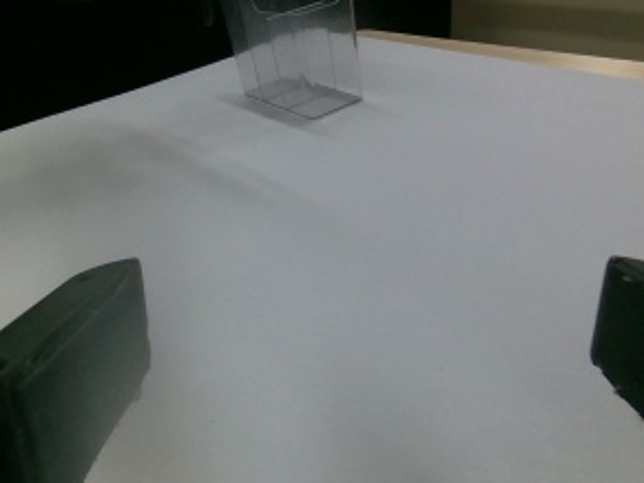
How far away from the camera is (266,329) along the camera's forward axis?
21.7 cm

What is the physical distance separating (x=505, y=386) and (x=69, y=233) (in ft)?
0.936

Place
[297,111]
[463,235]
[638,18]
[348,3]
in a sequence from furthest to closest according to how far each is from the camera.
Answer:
1. [638,18]
2. [297,111]
3. [348,3]
4. [463,235]

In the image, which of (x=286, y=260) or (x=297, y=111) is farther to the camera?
(x=297, y=111)

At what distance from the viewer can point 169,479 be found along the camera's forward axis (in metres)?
0.167

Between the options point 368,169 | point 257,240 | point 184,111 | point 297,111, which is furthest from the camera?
point 184,111

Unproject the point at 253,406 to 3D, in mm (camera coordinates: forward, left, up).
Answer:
(185, 26, -63)

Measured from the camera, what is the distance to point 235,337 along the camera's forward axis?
0.708 feet

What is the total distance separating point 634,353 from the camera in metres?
0.077

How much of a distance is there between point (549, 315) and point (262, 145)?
26.2cm

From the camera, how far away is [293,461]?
0.532 ft

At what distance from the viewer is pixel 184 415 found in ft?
0.615

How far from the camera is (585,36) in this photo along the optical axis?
1.322m

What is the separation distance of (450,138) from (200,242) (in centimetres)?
18.7

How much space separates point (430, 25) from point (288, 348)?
134.1 centimetres

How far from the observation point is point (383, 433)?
16.5cm

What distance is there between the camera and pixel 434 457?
0.154 meters

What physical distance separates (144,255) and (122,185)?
0.113 m

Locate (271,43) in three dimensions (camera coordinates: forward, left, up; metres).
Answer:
(0.400, 0.042, 0.164)

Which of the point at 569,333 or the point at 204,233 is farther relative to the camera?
the point at 204,233

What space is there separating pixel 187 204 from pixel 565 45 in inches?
55.51

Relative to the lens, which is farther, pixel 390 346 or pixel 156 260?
pixel 156 260

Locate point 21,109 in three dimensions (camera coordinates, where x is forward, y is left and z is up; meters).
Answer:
(0.971, 0.606, 0.266)
